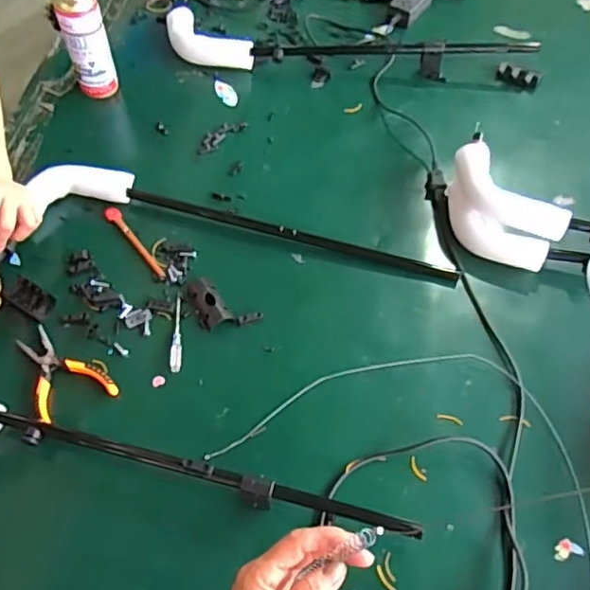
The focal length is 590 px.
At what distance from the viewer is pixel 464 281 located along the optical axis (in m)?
0.87

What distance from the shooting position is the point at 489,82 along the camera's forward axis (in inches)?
44.48

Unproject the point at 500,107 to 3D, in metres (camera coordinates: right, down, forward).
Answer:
(0.378, -0.344, 1.108)

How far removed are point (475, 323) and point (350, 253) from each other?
212 mm

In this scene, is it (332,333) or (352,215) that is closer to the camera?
(332,333)

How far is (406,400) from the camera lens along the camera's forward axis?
0.77 metres

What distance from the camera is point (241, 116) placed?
1.06 metres

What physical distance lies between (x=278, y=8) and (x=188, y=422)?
2.934ft

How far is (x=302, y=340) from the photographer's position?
809mm

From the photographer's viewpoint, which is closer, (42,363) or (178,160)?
(42,363)

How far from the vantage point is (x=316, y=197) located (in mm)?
969

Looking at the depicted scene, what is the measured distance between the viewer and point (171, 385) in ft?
2.54

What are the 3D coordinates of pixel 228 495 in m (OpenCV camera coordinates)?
(-0.079, 0.239, 0.689)

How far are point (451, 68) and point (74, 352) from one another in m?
0.85

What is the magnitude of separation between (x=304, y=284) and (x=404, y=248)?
170mm

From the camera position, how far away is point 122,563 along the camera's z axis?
65.3 centimetres

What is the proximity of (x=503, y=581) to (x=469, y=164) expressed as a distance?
572mm

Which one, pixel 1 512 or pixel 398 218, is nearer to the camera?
pixel 1 512

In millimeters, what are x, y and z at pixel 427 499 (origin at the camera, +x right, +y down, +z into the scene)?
(160, 246, 696)

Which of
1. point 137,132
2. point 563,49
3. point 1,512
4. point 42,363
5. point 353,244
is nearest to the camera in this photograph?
point 1,512

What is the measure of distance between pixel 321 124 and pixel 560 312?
50.9cm

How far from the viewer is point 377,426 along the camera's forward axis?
0.74 meters

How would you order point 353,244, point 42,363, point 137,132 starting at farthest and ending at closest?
point 137,132, point 353,244, point 42,363
